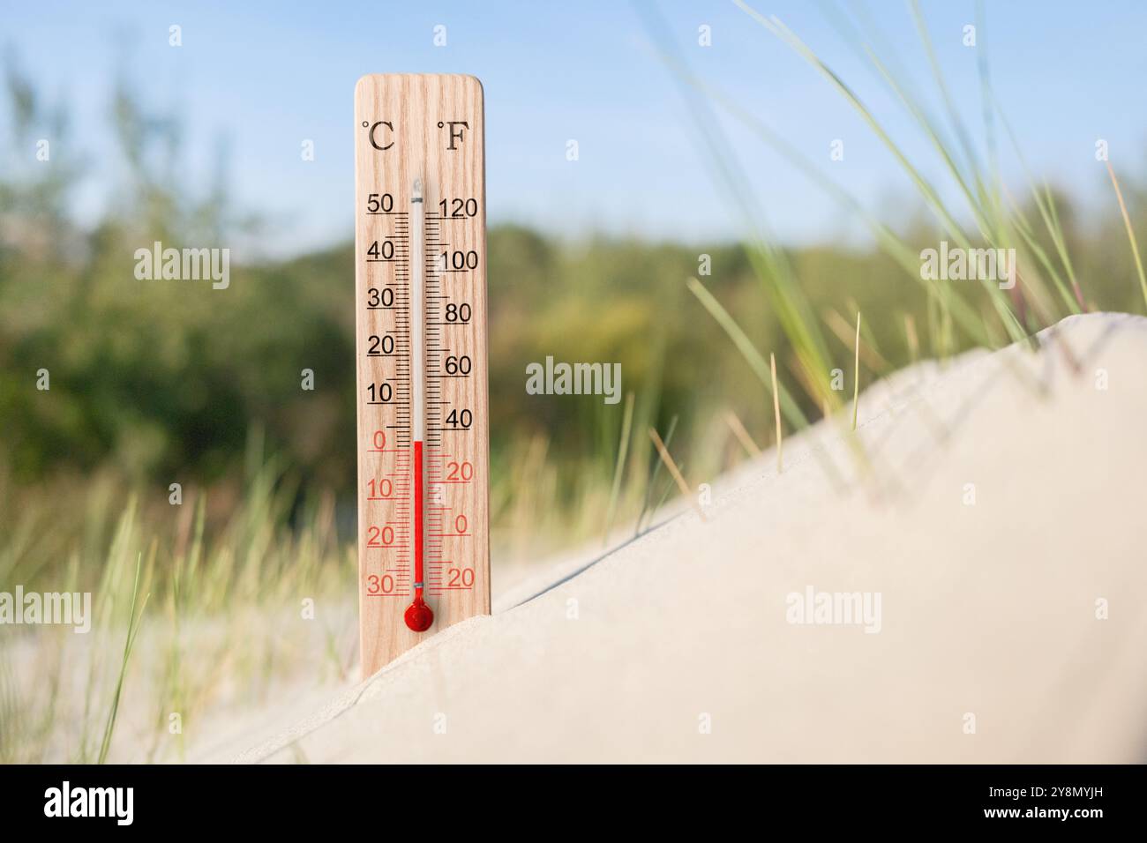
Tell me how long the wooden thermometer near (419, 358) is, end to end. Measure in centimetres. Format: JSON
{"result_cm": 18.0}
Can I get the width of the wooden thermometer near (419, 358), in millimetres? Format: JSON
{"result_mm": 39}
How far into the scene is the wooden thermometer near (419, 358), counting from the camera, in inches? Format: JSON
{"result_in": 13.3}
